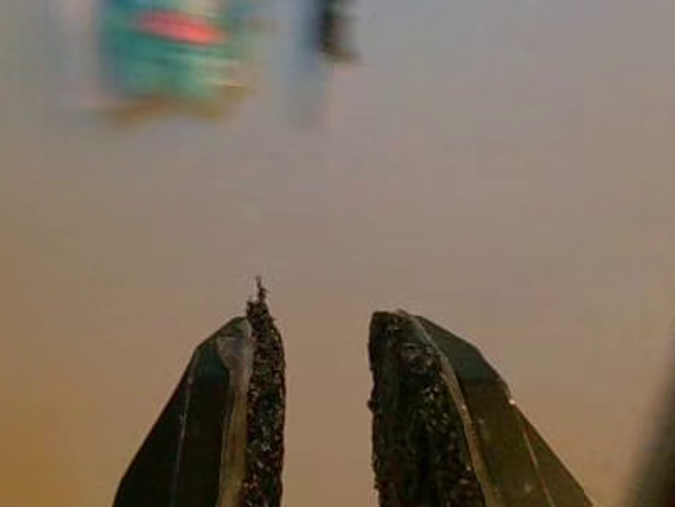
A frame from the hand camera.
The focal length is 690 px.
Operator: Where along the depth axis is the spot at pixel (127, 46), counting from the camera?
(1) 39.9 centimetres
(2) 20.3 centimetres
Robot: 1
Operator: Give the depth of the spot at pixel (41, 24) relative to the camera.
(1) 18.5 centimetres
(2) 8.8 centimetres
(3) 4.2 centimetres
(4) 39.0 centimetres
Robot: 4
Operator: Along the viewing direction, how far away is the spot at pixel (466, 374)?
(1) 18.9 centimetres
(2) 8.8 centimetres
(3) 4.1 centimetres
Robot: 2
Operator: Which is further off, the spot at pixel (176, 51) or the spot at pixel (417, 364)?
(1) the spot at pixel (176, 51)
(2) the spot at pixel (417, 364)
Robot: 1
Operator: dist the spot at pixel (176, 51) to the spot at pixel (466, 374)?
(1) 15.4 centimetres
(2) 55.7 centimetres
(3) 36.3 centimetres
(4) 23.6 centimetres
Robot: 3
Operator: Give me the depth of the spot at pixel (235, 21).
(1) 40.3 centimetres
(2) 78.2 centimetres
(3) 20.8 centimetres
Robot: 1
